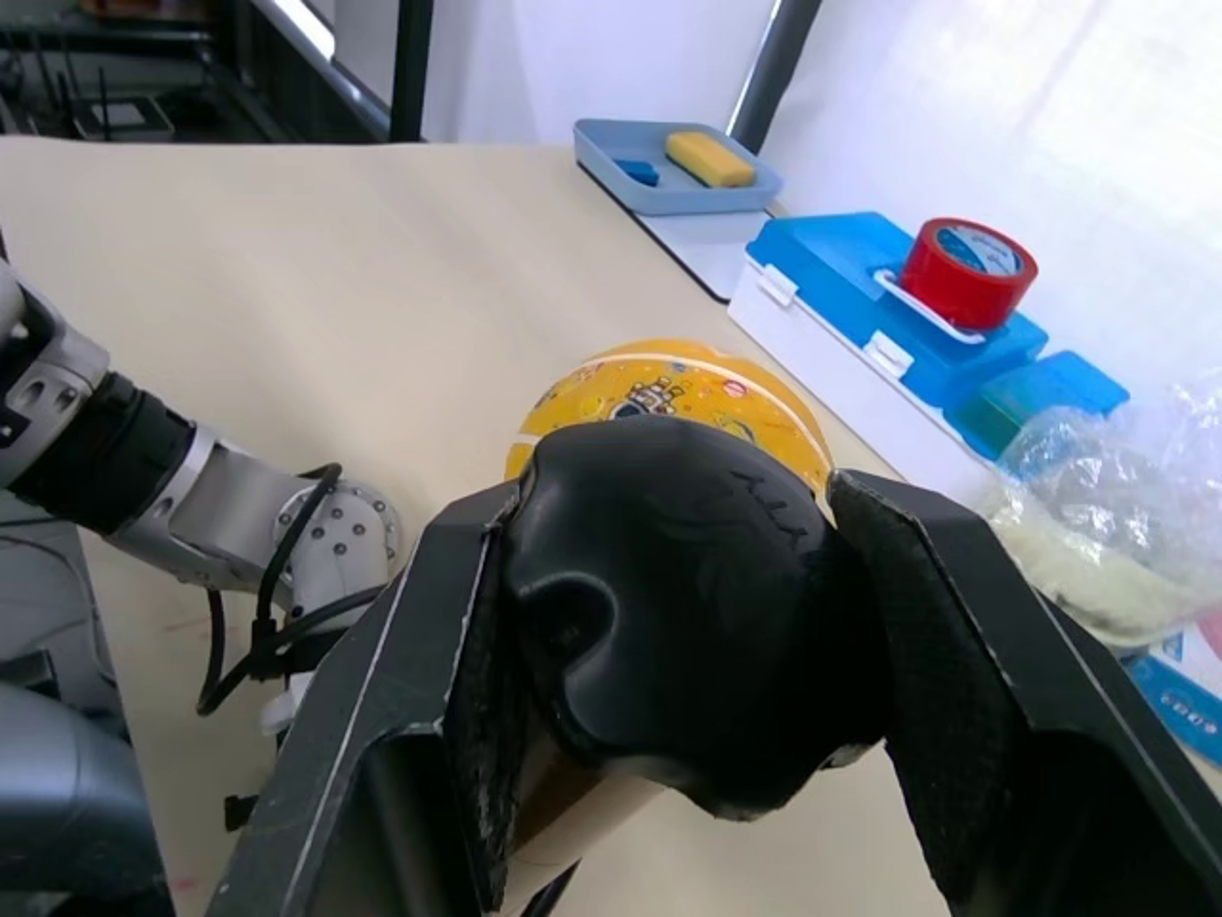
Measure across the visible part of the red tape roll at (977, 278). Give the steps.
Real span ≈ 9.3 cm
Edge pixels: (917, 238), (1017, 305)
Span in pixels = √((1017 - 917)² + (305 - 238)²) = 120 px
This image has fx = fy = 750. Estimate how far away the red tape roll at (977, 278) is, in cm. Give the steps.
Distance = focal length · real span / span in pixels = 750 · 9.3 / 120 = 58.1 cm
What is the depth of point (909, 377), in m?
0.551
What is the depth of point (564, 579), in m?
0.074
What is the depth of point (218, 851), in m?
0.306
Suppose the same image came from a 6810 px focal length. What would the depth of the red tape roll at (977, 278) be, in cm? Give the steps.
Distance = focal length · real span / span in pixels = 6810 · 9.3 / 120 = 527.8 cm
